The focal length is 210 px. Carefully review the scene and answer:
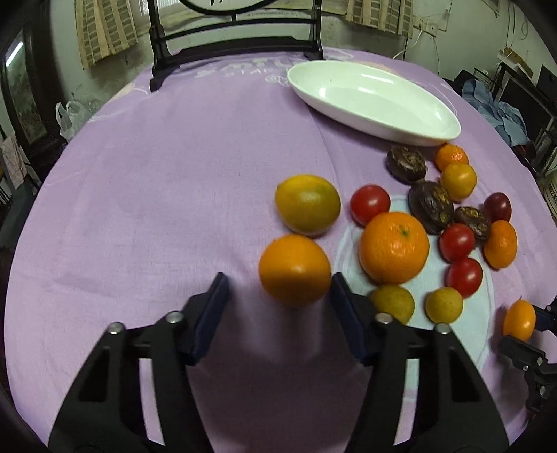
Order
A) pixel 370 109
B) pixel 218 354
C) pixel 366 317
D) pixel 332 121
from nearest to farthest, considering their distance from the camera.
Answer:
pixel 366 317 → pixel 218 354 → pixel 332 121 → pixel 370 109

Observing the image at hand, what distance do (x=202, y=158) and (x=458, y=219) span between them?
23.8 centimetres

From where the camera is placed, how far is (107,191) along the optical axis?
0.16 metres

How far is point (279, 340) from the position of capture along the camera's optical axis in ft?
0.35

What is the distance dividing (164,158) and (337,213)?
169 mm

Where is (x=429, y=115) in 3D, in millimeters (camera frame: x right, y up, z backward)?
(240, 169, -247)

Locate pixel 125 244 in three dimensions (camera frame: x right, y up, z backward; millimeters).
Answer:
(-119, -17, -136)

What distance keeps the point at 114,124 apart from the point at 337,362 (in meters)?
0.39

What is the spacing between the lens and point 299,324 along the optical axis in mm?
112

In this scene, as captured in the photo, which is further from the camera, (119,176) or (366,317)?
(119,176)

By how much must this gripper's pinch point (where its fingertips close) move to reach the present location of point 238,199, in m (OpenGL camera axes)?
(-0.029, 0.052, -0.028)

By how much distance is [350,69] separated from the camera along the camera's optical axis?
29.8 centimetres

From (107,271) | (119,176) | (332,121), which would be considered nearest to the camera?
(107,271)

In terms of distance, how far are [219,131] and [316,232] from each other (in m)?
0.15

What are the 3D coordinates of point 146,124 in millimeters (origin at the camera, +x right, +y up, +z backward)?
(-176, 130, -224)

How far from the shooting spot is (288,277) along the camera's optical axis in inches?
3.83

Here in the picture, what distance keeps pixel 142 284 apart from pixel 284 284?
100 mm

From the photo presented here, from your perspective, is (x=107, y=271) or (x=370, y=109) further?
(x=370, y=109)

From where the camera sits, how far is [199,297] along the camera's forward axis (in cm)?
9.0

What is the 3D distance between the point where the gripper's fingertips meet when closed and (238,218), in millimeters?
50

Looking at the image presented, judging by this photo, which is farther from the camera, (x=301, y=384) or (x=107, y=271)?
(x=107, y=271)

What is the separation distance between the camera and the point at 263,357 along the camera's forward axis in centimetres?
10.1

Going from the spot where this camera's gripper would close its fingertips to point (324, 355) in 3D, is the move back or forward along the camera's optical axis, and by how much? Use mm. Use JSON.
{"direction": "back", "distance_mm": 30}

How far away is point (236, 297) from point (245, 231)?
4.6 cm

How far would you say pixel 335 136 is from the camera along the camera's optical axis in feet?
0.67

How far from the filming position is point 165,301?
4.55 inches

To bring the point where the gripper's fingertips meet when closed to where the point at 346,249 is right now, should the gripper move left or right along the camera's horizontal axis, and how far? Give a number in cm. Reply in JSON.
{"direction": "right", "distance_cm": 4.6}
